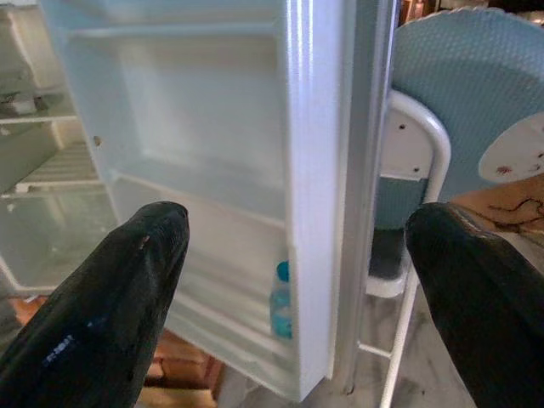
Question: What distance separates the spot at (233, 288) from the camera, in meters? Roughly is fine. Return JSON.
Answer: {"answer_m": 0.60}

Question: Would the spot at (365, 264) be more than 0.18 m from the camera in this shot? Return JSON.
Answer: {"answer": true}

Question: How far is the spot at (208, 349) away from the spot at (471, 31), in meters? Roughly is fine. Return JSON.
Answer: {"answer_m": 0.59}

Question: Is it the spot at (208, 349) or the spot at (471, 31) that's closer to the camera? Return JSON.
Answer: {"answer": "spot at (471, 31)"}

Question: Please determine how far apart the spot at (233, 288) and the spot at (123, 308) are. (in meters) Roughly is fine. Return JSON.
Answer: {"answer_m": 0.55}

Question: Depth to the spot at (123, 308), please. (in meters) Roughly is fine. Return JSON.
Answer: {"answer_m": 0.06}

Question: What is the distance between the camera and the spot at (487, 161), in meters? Roughly is fine. Return JSON.
Answer: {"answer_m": 0.48}

